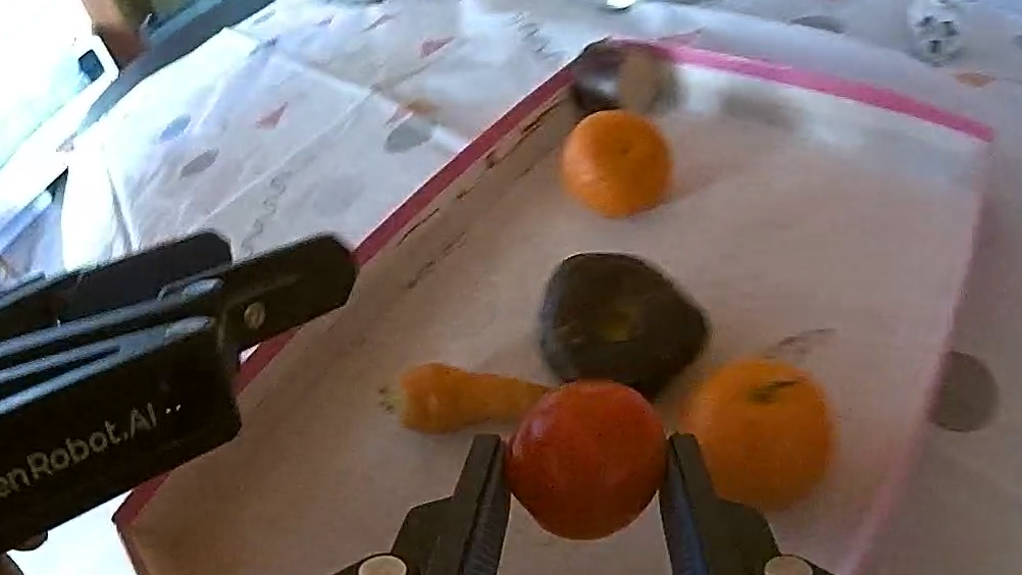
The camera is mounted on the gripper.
Query: Along the viewing direction, how far away is the dark avocado-like fruit at <620, 323> in cm?
Result: About 17.7 centimeters.
Query: How wide do my fingers need to spread to hold the red tomato at <588, 458> in cm?
Result: About 2.7 centimeters.
Query: I'd like the distance from the camera to the dark chunk at <620, 79>. (in cm)
Result: About 26.3 centimeters.
Query: If you measured from the camera, would the red tomato at <588, 458> or the small carrot at <465, 395> be closer?
Result: The red tomato.
